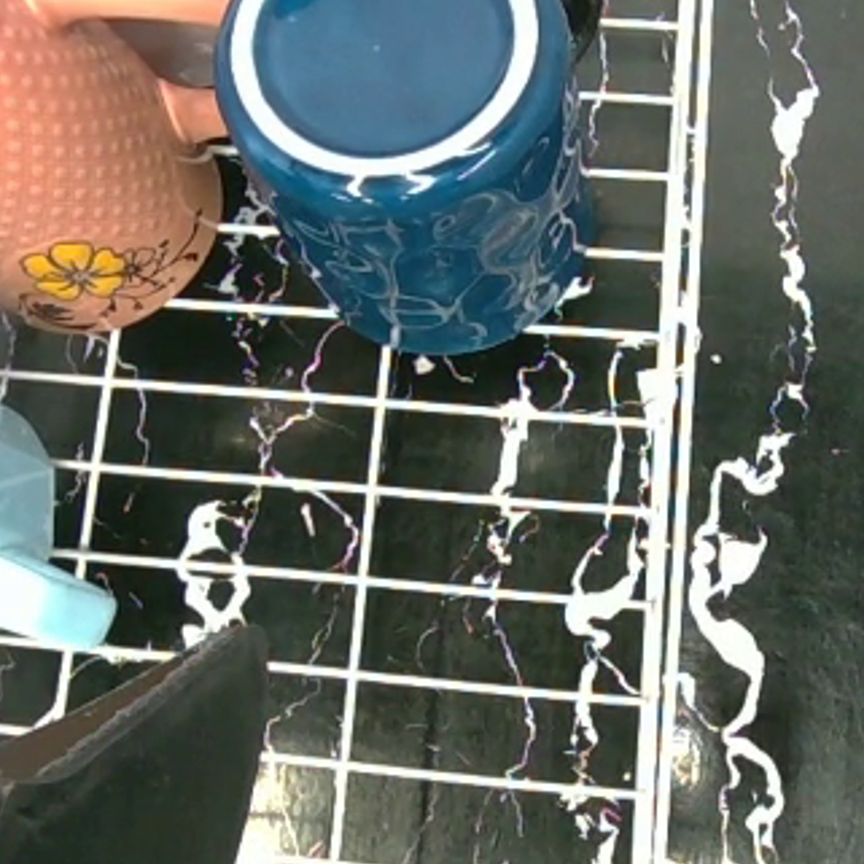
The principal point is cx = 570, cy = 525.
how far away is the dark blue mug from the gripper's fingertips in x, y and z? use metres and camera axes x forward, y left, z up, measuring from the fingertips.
(0.090, 0.037, 0.130)
